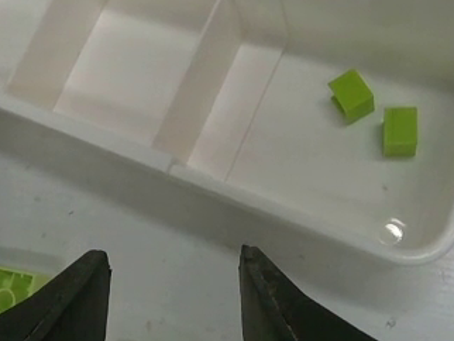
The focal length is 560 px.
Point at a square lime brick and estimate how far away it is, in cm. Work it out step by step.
Location: (354, 100)
Edge pixels: (339, 76), (365, 115)
Apparent size = √((365 - 339)² + (115 - 76)²) = 47 px
Real size ≈ 2.0 cm
Depth = focal length · real size / apparent size = 560 · 2.0 / 47 = 23.8 cm
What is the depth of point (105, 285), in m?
0.136
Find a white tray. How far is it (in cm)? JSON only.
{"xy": [51, 9], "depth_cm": 27.5}
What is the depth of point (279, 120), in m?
0.258
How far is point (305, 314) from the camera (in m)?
0.096
